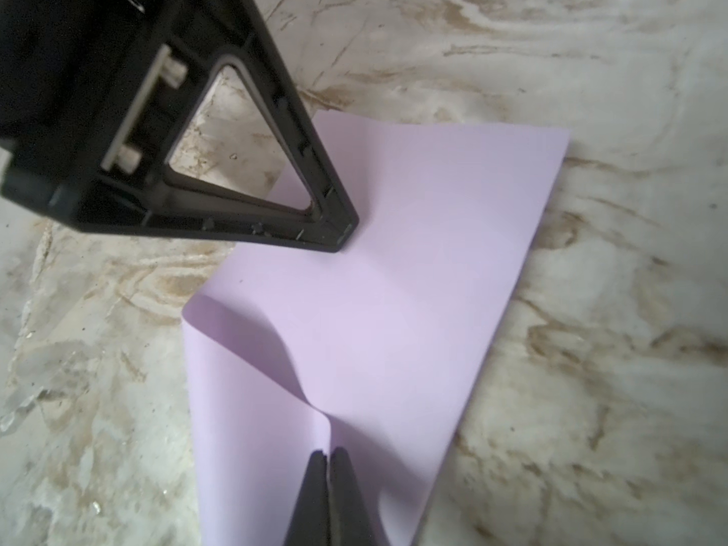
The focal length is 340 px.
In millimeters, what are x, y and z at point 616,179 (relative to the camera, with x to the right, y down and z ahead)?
(75, -26, 111)

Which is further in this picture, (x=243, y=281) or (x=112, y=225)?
(x=243, y=281)

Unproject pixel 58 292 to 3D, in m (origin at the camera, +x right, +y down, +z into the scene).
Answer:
(-0.150, 0.009, 0.152)

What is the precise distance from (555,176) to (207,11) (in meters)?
0.10

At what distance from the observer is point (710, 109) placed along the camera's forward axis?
0.370 ft

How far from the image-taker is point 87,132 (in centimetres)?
6.3

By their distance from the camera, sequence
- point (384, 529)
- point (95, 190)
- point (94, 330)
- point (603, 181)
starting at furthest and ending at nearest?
1. point (94, 330)
2. point (603, 181)
3. point (384, 529)
4. point (95, 190)

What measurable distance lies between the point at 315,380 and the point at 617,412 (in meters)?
0.08

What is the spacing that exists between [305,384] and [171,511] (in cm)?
5.9

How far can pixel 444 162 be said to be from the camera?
0.408ft

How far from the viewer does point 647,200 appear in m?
0.11

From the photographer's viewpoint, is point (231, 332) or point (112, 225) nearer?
point (112, 225)

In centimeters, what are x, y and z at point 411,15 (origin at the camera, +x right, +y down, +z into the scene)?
(2.1, -10.9, 15.7)

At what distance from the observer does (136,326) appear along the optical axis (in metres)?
0.13

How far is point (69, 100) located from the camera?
0.199 feet

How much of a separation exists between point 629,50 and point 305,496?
0.16 metres

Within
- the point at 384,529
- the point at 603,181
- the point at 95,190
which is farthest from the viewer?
the point at 603,181

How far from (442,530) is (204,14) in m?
0.12

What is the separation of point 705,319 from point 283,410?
115 mm

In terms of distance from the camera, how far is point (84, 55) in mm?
61

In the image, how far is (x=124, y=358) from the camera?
0.13 m

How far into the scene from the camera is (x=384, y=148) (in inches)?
5.28

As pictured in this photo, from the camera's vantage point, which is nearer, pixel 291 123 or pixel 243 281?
pixel 291 123
